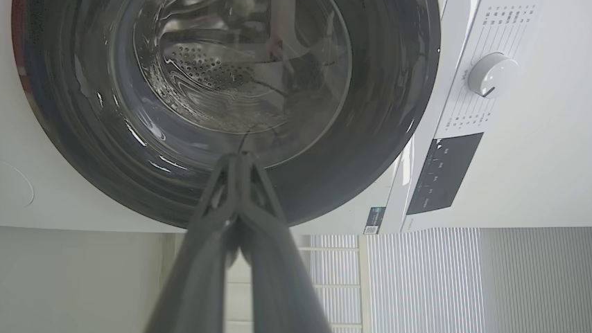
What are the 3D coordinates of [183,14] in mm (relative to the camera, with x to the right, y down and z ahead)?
(-146, -198, 413)

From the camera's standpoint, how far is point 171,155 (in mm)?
496

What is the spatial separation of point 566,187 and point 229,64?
63.8 cm

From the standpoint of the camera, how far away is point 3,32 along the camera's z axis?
360 mm

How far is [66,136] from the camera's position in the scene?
40.4 centimetres

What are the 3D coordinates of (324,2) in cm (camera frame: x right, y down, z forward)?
(3.3, -19.4, 39.5)

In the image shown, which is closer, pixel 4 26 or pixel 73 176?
pixel 4 26

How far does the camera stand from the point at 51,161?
19.05 inches

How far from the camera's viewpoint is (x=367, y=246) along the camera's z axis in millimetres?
1862

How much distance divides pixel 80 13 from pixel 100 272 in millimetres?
985

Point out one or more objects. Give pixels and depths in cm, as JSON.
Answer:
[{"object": "door", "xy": [46, 60], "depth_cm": 34.9}]

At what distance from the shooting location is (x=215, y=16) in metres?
0.420

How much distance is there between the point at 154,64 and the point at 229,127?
0.481ft

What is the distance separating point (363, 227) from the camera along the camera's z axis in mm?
621

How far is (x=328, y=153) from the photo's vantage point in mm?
488

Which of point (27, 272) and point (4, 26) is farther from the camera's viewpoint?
point (27, 272)

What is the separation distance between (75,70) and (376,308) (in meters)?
1.812

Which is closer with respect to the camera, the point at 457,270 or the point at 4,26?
the point at 4,26
